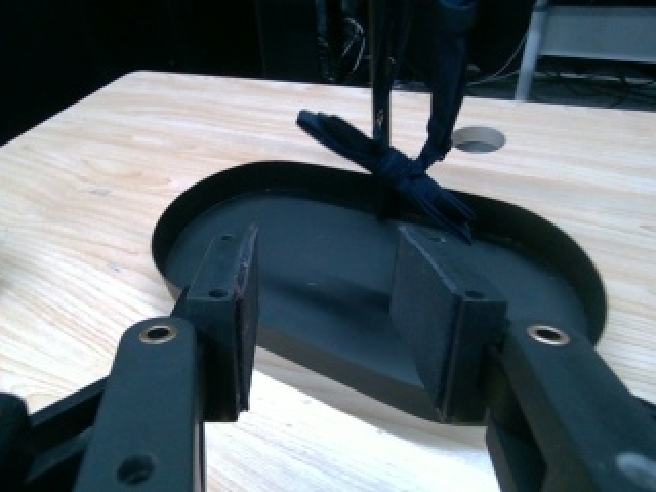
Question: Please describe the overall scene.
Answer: A dark, shallow container with rounded ends rests on a light wood-grain surface, with dark blue fabric tied in a knot at its far edge. Two black gripper jaws extend into the foreground. The background is dark, with some cables and a pale structure visible.

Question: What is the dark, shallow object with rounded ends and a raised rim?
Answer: It appears to be a tray.

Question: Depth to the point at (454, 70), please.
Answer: approx. 225 mm

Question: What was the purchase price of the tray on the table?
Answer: The photo cannot show that.

